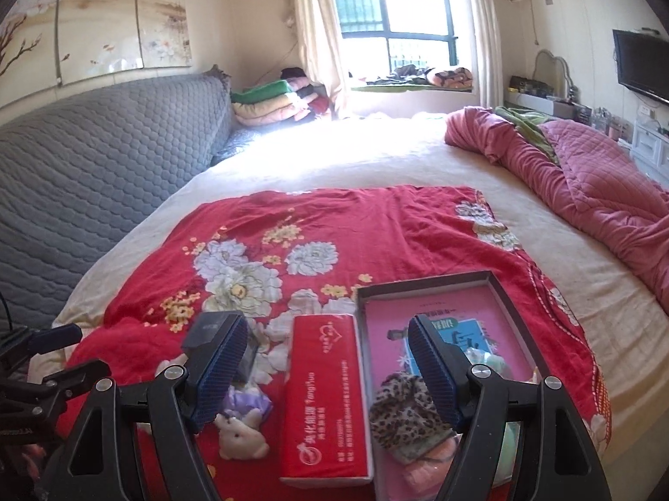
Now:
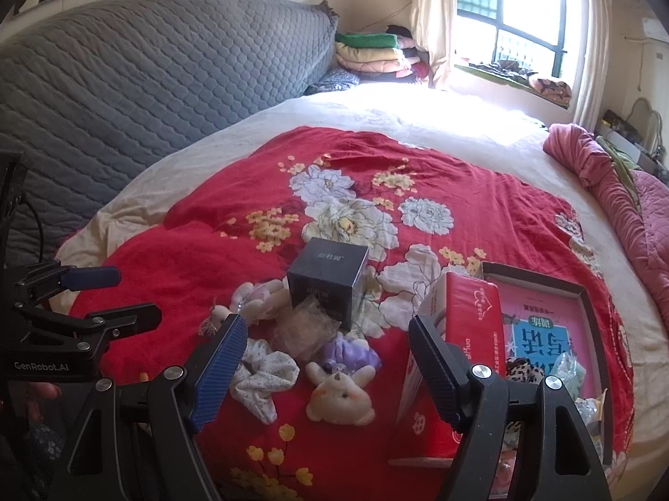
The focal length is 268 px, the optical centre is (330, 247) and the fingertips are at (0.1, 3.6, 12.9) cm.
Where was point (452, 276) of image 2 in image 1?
[299, 319]
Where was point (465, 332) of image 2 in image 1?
[309, 367]
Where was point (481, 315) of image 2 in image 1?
[327, 347]
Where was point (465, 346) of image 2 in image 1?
[308, 380]
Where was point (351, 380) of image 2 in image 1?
[241, 422]
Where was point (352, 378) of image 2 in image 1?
[242, 421]
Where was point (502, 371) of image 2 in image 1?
[357, 394]
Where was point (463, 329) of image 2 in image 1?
[307, 365]
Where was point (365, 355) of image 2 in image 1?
[254, 400]
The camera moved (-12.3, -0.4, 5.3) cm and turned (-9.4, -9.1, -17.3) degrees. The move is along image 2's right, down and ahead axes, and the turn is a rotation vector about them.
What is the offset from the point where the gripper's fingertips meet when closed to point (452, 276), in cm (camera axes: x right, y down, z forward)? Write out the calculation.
In image 1: (299, 319)
Lens distortion: too large to triangulate
Depth ≈ 24.2 cm
Right of the camera ≈ 12.0 cm
Down from the camera ≈ 2.9 cm
From the fingertips = (right, down, depth) - fingertips = (12.0, 2.9, 24.2) - (0.1, 3.6, 12.9) = (11.9, -0.7, 11.3) cm
Between the fingers? no
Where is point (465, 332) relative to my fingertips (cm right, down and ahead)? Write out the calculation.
In image 1: (309, 367)
Lens distortion: too large to triangulate
Depth ≈ 19.9 cm
Right of the camera ≈ 11.5 cm
Down from the camera ≈ 7.3 cm
From the fingertips = (right, down, depth) - fingertips = (11.5, 7.3, 19.9) - (0.1, 3.6, 12.9) = (11.4, 3.7, 7.0) cm
Between the fingers? no
